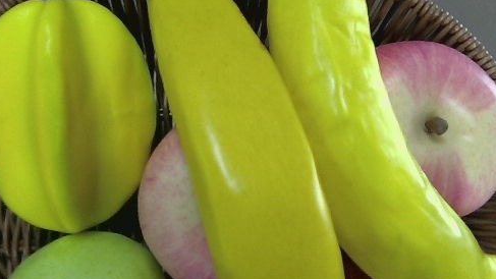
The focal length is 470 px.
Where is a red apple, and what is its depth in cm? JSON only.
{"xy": [451, 110], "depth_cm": 19.3}
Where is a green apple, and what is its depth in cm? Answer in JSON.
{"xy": [89, 278], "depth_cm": 18.6}
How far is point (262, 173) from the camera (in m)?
0.142
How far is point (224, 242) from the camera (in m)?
0.140
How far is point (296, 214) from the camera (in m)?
0.140
